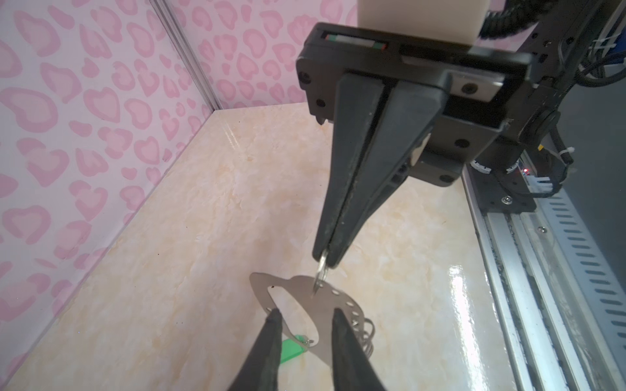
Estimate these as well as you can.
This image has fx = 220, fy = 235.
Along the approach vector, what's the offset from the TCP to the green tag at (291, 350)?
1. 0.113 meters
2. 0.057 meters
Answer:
1
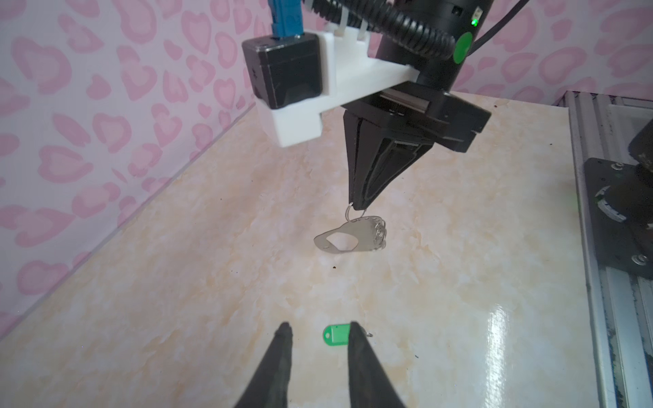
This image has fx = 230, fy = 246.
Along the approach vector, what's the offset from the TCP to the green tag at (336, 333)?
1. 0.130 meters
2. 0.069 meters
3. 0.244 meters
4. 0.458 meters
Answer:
1
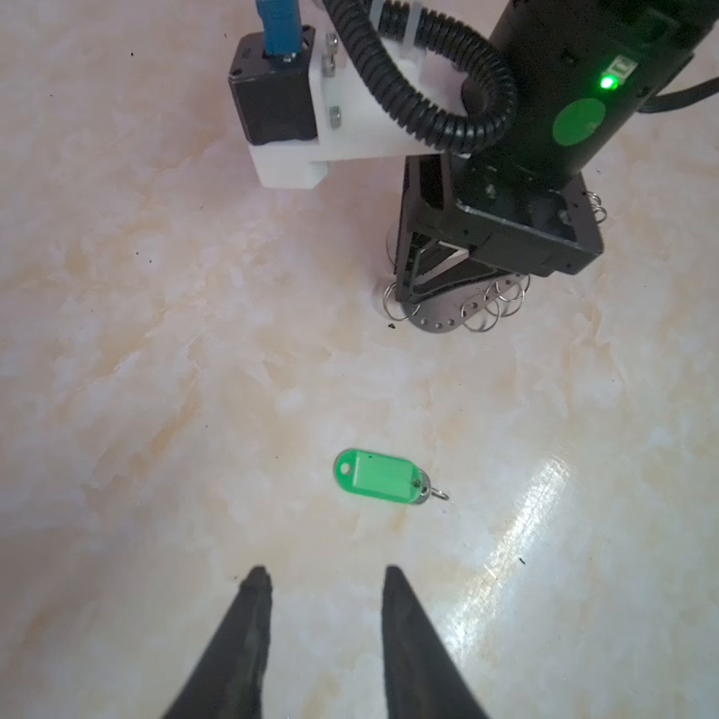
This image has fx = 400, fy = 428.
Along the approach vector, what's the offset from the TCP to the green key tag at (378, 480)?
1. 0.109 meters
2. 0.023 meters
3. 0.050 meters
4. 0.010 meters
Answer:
1
